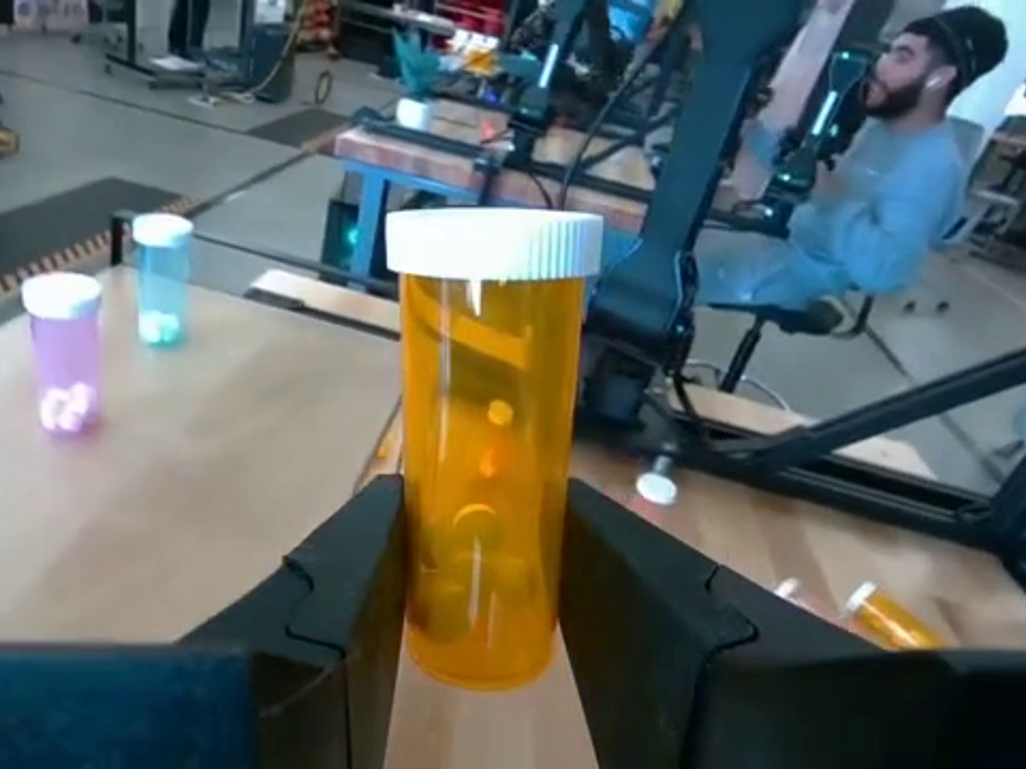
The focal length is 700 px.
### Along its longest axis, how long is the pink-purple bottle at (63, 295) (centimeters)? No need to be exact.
Probably 7 centimeters.

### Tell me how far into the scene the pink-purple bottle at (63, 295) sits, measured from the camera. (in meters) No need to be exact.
Maybe 0.25 meters.

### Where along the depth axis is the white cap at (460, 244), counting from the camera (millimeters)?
Somewhere near 81 millimeters.

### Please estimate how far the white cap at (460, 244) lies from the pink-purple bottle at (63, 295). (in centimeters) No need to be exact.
Roughly 22 centimeters.

